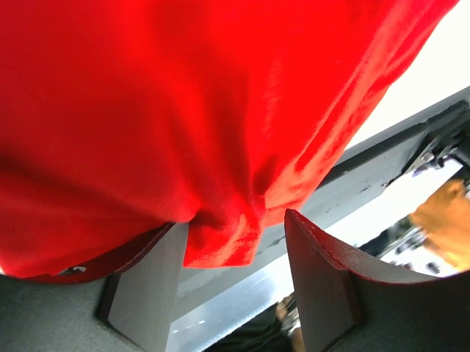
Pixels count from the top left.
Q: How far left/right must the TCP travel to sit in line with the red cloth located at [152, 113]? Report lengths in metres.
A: It's 0.024m left.
